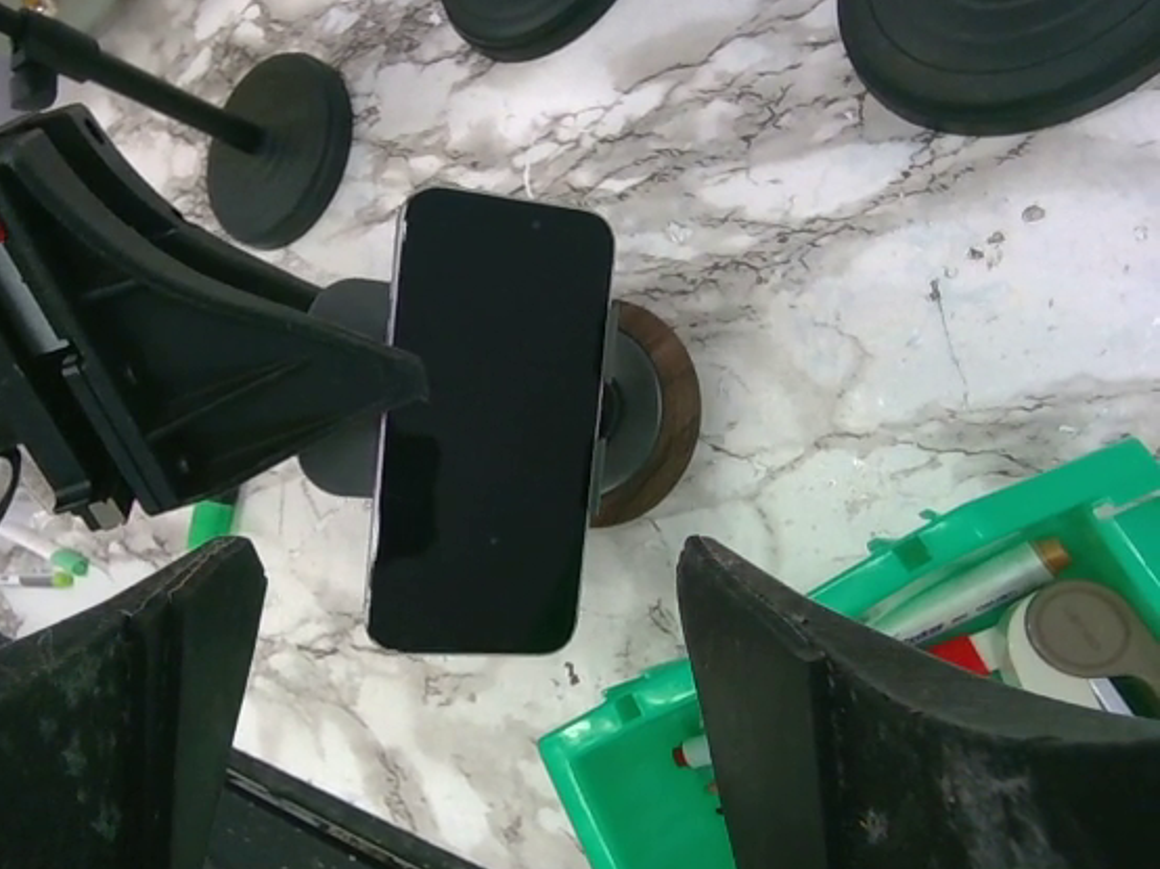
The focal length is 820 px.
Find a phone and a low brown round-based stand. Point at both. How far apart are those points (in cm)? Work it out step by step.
Phone: pixel (501, 281), depth ≈ 26.0 cm
Low brown round-based stand: pixel (641, 470), depth ≈ 30.9 cm
Offset across the image ≈ 8.1 cm
Depth offset = 30.9 − 26.0 = 4.9 cm
Total distance = √(offset across the image² + depth offset²) = √(8.1² + 4.9²) = 9.5 cm
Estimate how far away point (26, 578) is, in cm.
60.9
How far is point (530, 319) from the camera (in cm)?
26.3
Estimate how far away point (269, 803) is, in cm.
44.1
